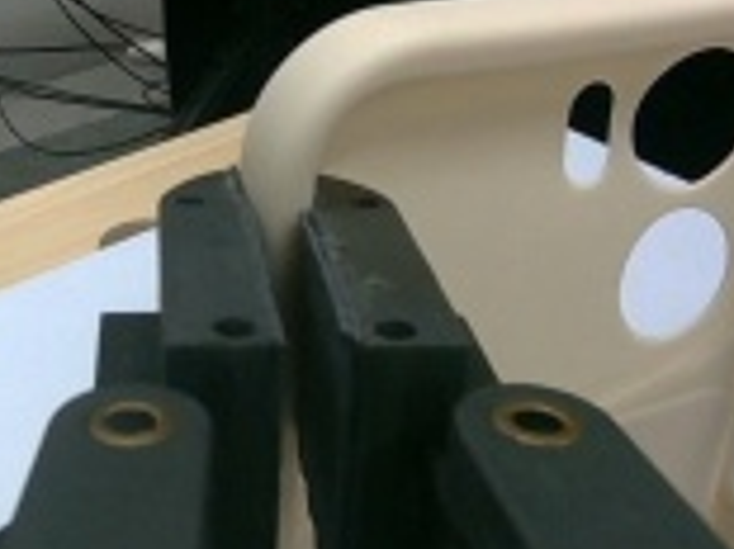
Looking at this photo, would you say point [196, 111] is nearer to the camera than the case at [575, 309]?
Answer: No.
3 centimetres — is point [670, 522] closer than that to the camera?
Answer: No.
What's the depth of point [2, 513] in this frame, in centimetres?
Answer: 36.1 centimetres.
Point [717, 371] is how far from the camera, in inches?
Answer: 8.7 inches.
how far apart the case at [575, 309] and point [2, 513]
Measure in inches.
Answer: 9.9 inches.
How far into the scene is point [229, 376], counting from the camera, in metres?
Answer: 0.079 metres.
